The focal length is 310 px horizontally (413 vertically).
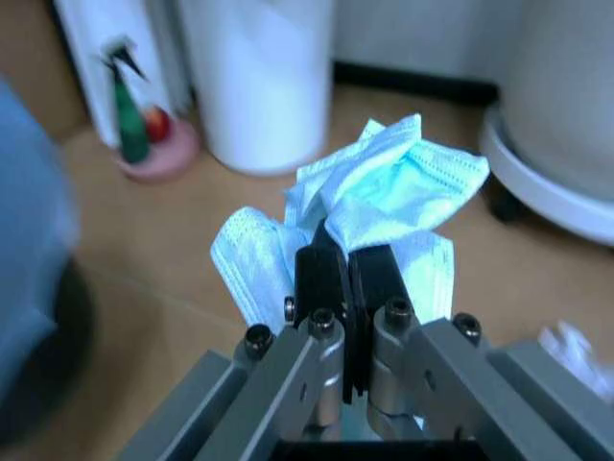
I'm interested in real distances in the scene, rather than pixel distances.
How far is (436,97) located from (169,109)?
876 millimetres

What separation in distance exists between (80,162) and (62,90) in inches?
6.49

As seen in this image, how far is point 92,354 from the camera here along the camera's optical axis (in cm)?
52.7

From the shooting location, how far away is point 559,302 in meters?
0.573

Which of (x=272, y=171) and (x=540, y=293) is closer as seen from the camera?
(x=540, y=293)

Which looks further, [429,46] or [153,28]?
[429,46]

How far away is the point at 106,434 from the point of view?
45.3 centimetres

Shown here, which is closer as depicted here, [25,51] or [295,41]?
[295,41]

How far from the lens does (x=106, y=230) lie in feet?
2.332

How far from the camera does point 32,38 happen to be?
79.6cm

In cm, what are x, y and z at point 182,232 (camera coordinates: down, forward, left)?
(0.2, 70.2, 27.6)

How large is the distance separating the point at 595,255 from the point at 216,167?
2.927 feet

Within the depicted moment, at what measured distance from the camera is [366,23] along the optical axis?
104.4 centimetres

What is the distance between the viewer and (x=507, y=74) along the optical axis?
66.5 cm

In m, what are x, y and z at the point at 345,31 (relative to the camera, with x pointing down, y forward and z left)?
(-0.527, 1.078, -0.147)

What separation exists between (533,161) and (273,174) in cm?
57.6

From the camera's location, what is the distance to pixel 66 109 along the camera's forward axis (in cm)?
90.2
